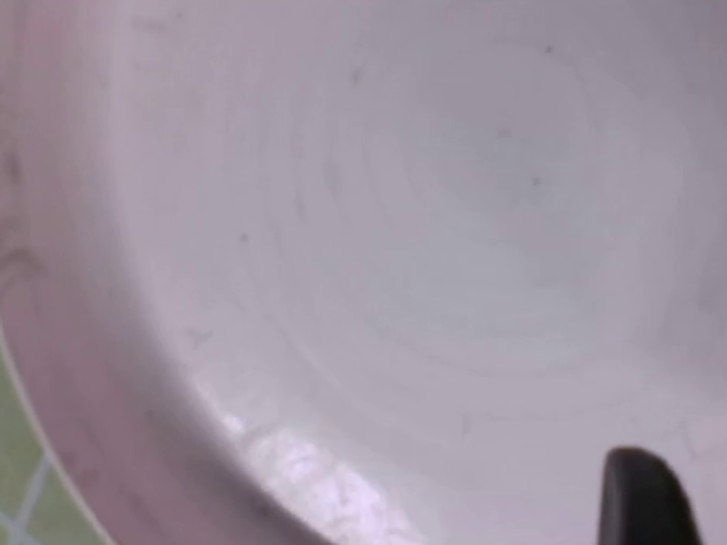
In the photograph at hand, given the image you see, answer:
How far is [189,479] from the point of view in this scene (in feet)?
0.65

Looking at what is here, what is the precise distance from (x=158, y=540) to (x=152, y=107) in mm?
88

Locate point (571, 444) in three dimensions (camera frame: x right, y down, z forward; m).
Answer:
(0.036, 0.029, 0.167)

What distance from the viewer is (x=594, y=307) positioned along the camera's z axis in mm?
164

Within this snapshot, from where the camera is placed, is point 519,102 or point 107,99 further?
point 107,99

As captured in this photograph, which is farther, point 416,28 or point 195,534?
point 195,534

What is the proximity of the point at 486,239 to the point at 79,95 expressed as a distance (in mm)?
91

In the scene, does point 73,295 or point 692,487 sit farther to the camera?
point 73,295

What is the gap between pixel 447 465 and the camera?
17.6 centimetres

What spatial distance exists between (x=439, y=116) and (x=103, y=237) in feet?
0.25

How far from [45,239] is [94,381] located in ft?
0.10

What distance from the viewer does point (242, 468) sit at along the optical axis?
19.4 cm

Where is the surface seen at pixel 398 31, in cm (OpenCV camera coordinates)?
(0.6, -4.3, 17.5)

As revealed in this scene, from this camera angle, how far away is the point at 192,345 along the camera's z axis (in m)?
0.20

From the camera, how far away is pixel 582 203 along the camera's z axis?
16.3cm

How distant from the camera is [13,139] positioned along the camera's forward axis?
0.688 feet

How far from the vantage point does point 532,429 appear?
169 mm

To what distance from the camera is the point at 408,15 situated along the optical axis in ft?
0.57

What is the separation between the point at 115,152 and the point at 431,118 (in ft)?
0.22

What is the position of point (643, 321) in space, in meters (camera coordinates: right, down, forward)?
(0.046, 0.008, 0.160)
